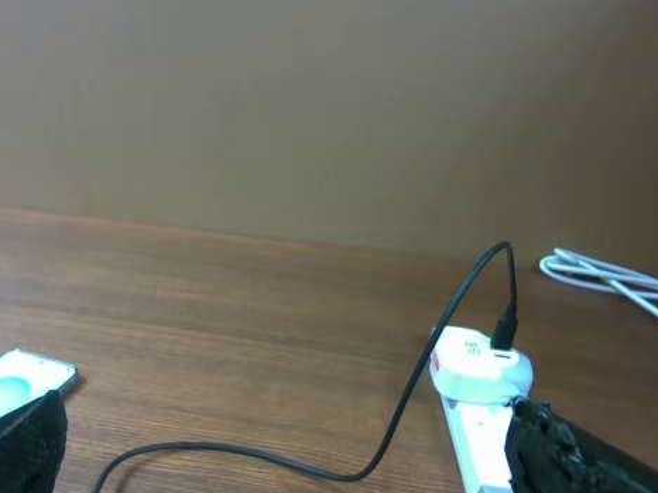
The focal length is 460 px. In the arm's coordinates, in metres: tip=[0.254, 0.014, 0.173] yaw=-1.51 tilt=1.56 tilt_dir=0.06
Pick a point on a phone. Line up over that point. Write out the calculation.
Phone: pixel (17, 379)
Spot straight below the gripper: below the image
Offset right in the image ≈ -0.190 m
Offset up in the image ≈ 0.197 m
Image right, in the arm's axes = (cos(yaw), sin(yaw)) = (cos(-1.51), sin(-1.51)) = (0.061, -0.998)
Image up, in the arm's axes = (-sin(yaw), cos(yaw)) = (0.998, 0.061)
Move = offset right · image right + offset up · image up = -0.190 · (0.061, -0.998) + 0.197 · (0.998, 0.061) = (0.185, 0.202) m
Target = tip + move = (0.254, 0.014) + (0.185, 0.202) = (0.439, 0.216) m
Distance to move = √(0.185² + 0.202²) = 0.274 m
Already lined up (within 0.02 m)? 0.274 ≥ 0.02, so no
